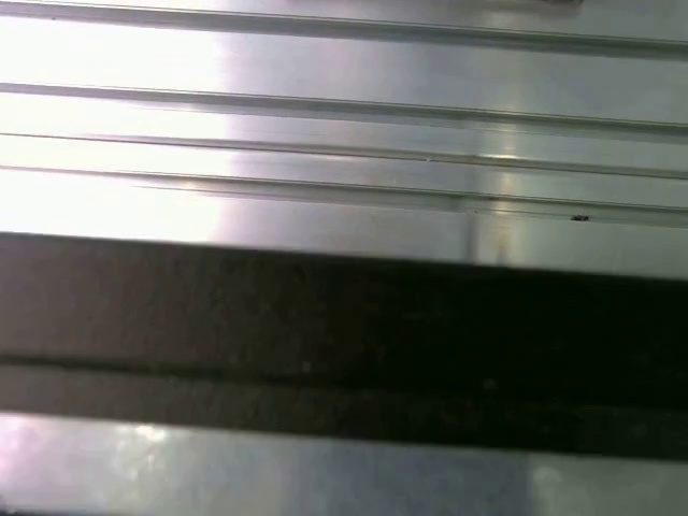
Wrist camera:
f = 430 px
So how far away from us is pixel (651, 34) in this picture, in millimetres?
About 201 mm
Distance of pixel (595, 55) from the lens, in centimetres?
About 20.3 cm
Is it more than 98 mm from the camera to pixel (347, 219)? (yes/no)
Yes
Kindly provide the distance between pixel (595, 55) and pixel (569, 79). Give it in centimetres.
About 1.7 cm
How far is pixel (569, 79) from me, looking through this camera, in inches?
About 8.0 in
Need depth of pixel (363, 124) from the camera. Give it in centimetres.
About 20.6 cm
